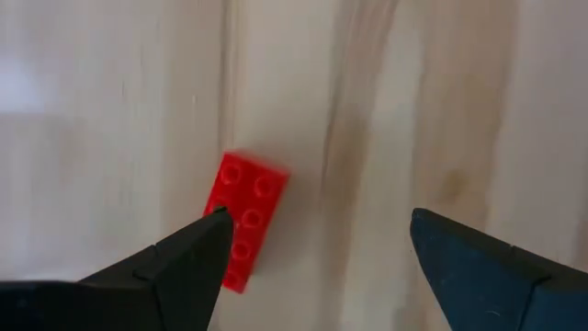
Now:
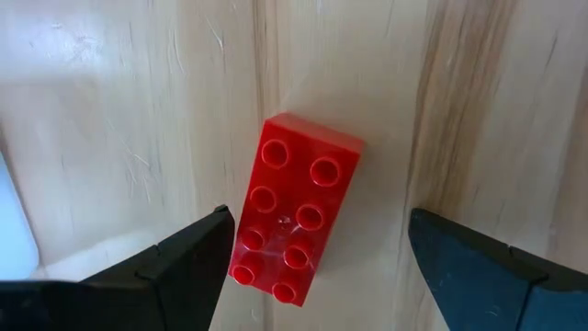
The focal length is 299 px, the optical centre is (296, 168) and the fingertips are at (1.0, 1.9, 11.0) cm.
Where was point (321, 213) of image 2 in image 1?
[260, 216]
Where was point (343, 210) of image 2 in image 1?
[275, 215]
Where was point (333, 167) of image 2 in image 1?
[270, 184]
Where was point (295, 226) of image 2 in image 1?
[241, 226]
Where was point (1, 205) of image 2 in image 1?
out of view
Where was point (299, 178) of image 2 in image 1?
[246, 191]
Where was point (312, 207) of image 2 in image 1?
[255, 211]
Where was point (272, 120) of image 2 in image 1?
[230, 152]
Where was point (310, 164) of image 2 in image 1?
[255, 181]
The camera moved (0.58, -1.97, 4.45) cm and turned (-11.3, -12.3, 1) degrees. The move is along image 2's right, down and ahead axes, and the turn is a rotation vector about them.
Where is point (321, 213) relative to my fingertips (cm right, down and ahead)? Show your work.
In image 1: (260, 216)
Lens distortion: small
With the camera's turn undone = (260, 216) rotated by (11.3, 12.3, -1) degrees = (325, 156)
Parallax in y = 156 - 213 = -57 px
Pixels from centre = 156 - 168 = -12 px
Depth = (focal length * move down - pixels from centre * move ahead) / parallax = (299 * (-1.97) - (-12) * 4.45) / (-57) = (-589.03 - (-53.4)) / (-57) = -535.63 / (-57) = 9.4 cm
Right of the camera = (x - centre x) * depth / focal length = (321 - 296) * 9.4 / 299 = 0.8 cm
Down from the camera = (y - centre y) * depth / focal length = (213 - 168) * 9.4 / 299 = 1.4 cm
From the fingertips = (right, down, depth) - fingertips = (0.8, 1.4, 9.4) - (1.0, 1.9, 11.0) = (-0.2, -0.5, -1.6) cm
Between the fingers? yes
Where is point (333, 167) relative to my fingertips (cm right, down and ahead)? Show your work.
In image 1: (270, 184)
Lens distortion: small
With the camera's turn undone = (270, 184) rotated by (11.3, 12.3, -1) degrees = (334, 124)
Parallax in y = 124 - 167 = -43 px
Pixels from centre = 124 - 168 = -44 px
Depth = (focal length * move down - pixels from centre * move ahead) / parallax = (299 * (-1.97) - (-44) * 4.45) / (-43) = (-589.03 - (-195.8)) / (-43) = -393.23 / (-43) = 9.1 cm
Right of the camera = (x - centre x) * depth / focal length = (333 - 296) * 9.1 / 299 = 1.1 cm
Down from the camera = (y - centre y) * depth / focal length = (167 - 168) * 9.1 / 299 = 0.0 cm
From the fingertips = (right, down, depth) - fingertips = (1.1, 0.0, 9.1) - (1.0, 1.9, 11.0) = (0.1, -1.9, -1.9) cm
Between the fingers? no
